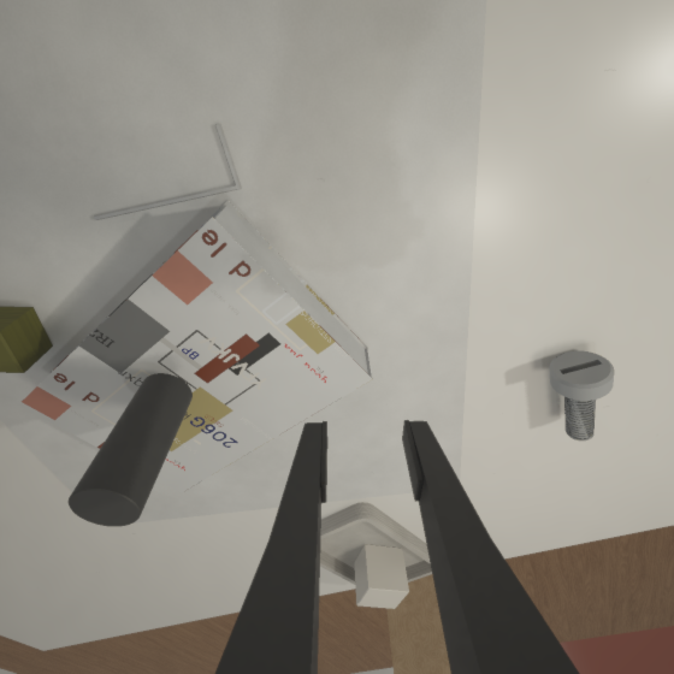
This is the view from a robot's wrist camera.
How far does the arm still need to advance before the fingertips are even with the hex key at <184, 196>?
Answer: Around 11.4 centimetres to go.
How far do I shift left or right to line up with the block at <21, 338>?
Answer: 20.7 centimetres to the left, approximately.
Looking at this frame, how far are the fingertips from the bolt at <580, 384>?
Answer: About 18.7 centimetres.
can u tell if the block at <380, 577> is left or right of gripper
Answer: Right, no doubt.
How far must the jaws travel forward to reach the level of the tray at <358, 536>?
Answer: Still 13.0 centimetres.
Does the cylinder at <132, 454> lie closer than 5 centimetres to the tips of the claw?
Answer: nope
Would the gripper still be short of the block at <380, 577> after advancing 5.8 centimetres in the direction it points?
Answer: yep
